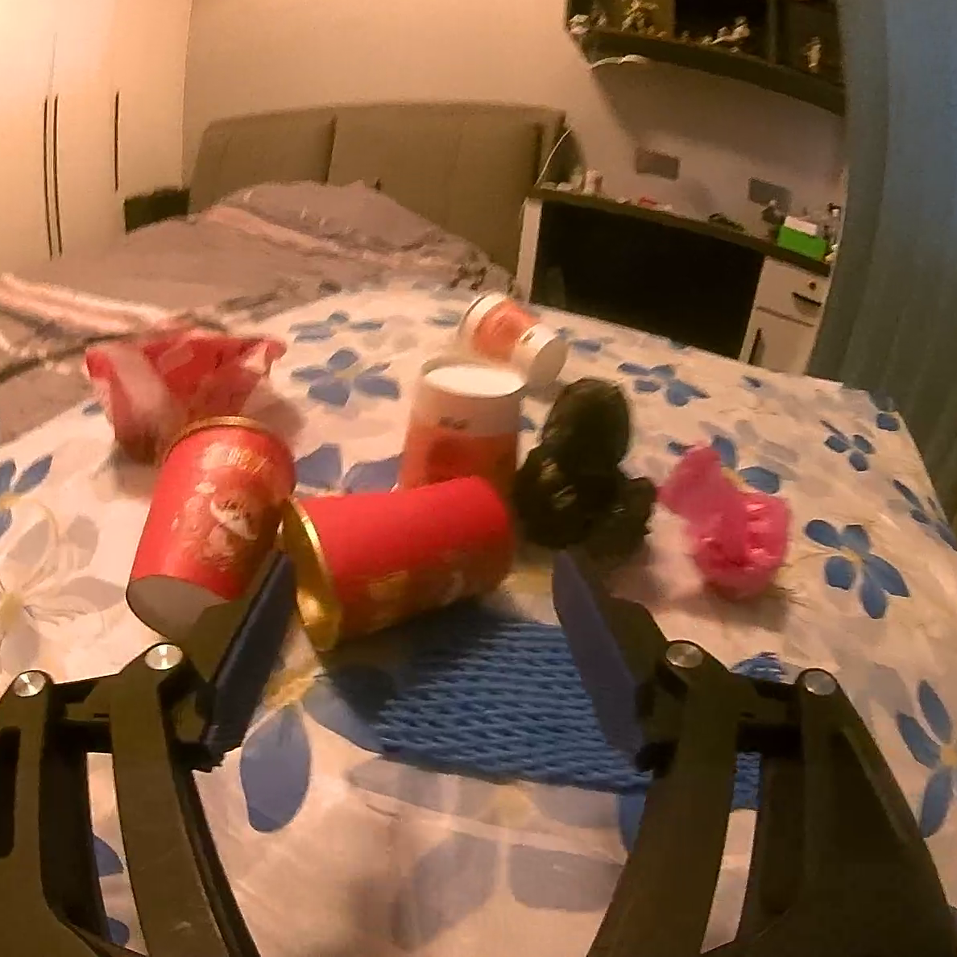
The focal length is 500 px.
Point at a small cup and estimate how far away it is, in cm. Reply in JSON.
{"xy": [498, 329], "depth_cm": 41.6}
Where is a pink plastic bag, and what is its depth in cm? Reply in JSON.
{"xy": [739, 529], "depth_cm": 20.7}
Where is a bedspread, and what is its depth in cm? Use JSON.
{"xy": [345, 849], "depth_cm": 11.9}
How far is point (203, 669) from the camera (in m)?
0.073
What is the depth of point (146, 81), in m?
1.956
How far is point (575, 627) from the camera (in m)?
0.097
